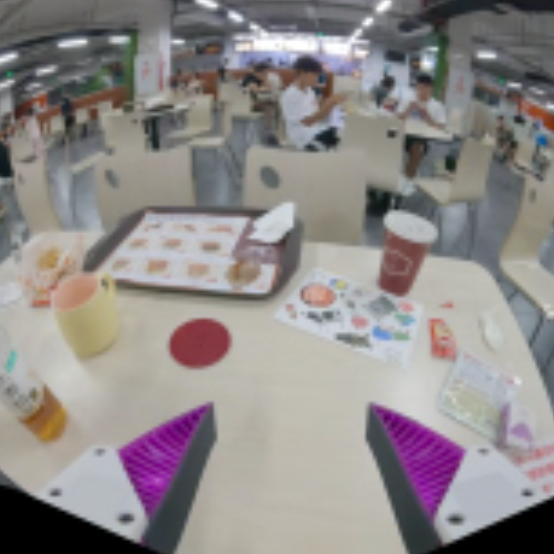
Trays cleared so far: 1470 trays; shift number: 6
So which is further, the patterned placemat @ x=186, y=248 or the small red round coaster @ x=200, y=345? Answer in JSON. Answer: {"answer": "patterned placemat"}
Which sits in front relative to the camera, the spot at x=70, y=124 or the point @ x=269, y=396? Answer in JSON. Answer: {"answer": "point @ x=269, y=396"}
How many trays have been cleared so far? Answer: So far, 1470 trays have been cleared.
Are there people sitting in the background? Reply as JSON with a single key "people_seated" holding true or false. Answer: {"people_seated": true}
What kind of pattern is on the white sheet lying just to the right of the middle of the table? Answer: It is covered with scattered, colourful little pictures or stickers.
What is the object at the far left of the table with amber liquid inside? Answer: A clear bottle
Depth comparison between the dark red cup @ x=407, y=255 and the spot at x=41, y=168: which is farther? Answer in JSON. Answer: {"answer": "spot at x=41, y=168"}
